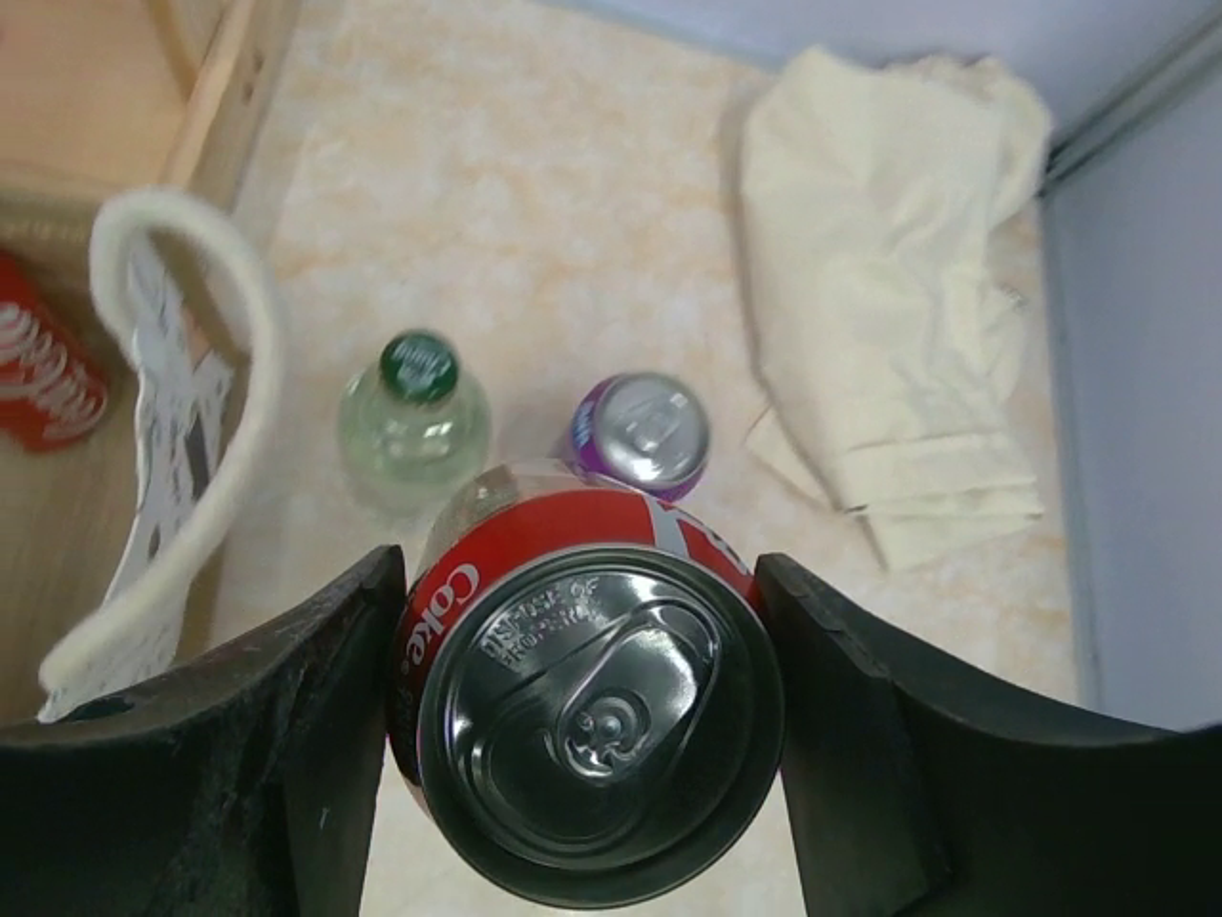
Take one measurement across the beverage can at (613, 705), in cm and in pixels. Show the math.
Physical span ≈ 6.1 cm
Edges: (399, 629), (777, 763)
Apparent span = √((777 - 399)² + (763 - 629)²) = 401 px
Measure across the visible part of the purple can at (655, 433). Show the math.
Physical span ≈ 6.2 cm
Edges: (579, 406), (708, 453)
Apparent span = √((708 - 579)² + (453 - 406)²) = 137 px
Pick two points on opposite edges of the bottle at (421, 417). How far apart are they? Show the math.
Physical span ≈ 6.4 cm
Edges: (348, 470), (475, 378)
Apparent span = √((475 - 348)² + (470 - 378)²) = 157 px
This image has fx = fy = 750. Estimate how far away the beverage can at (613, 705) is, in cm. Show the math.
Depth = focal length · physical span / apparent span = 750 · 6.1 / 401 = 11.4 cm
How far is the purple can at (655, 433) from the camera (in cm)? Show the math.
Depth = focal length · physical span / apparent span = 750 · 6.2 / 137 = 33.9 cm
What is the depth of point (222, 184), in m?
0.41
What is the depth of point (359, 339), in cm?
42.8
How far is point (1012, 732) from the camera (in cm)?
6.5
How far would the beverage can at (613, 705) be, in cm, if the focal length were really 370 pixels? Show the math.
Depth = focal length · physical span / apparent span = 370 · 6.1 / 401 = 5.6 cm
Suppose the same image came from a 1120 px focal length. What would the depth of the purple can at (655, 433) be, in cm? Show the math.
Depth = focal length · physical span / apparent span = 1120 · 6.2 / 137 = 50.7 cm
